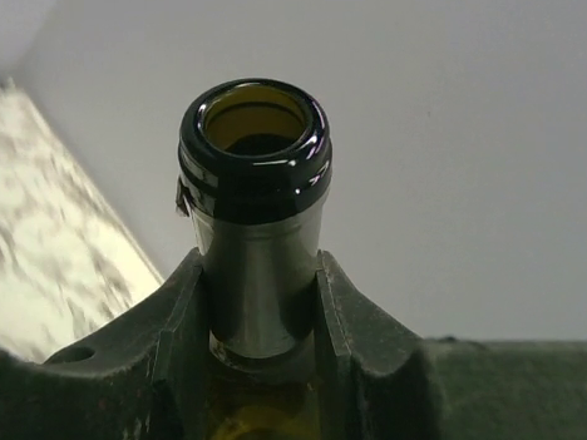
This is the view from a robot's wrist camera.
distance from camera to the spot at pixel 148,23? 29.9 inches
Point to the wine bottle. 256,161
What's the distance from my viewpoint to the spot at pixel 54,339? 24.5 inches
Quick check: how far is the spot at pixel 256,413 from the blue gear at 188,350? can't see any blue gear
